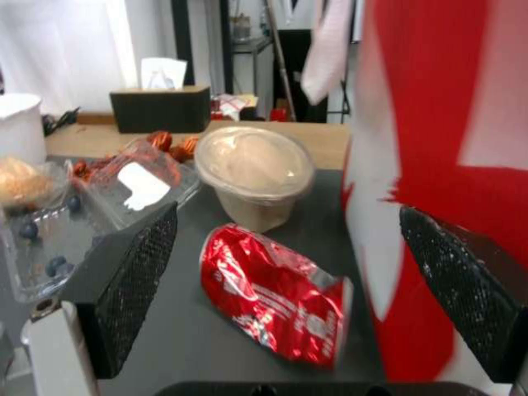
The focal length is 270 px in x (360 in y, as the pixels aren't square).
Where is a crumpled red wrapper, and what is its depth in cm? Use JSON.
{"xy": [275, 292], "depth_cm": 22.7}
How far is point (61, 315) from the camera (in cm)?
6.7
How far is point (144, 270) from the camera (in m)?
0.092
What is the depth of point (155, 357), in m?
0.235
